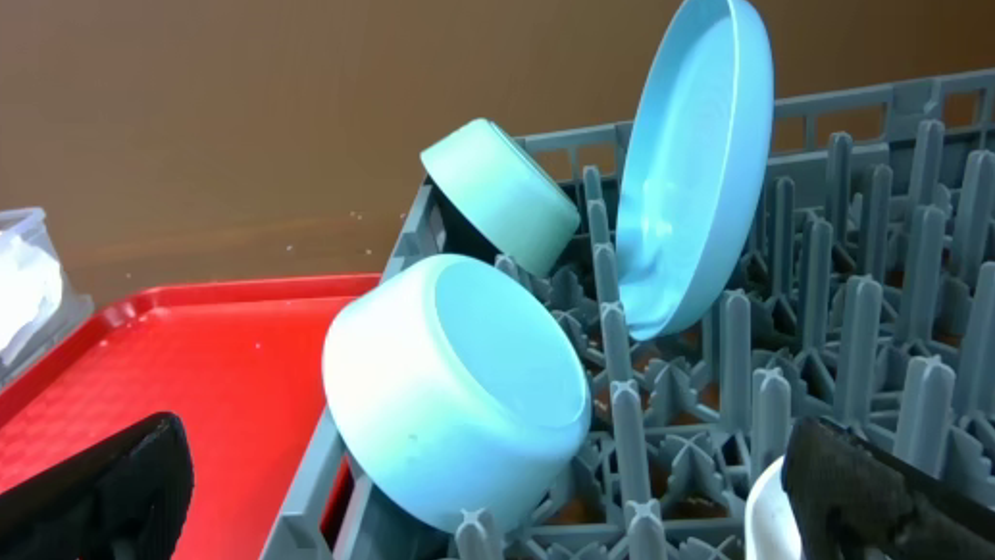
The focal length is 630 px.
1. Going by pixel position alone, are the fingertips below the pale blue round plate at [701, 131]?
yes
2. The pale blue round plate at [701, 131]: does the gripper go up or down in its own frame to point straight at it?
down
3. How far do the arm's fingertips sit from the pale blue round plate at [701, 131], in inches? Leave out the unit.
12.0
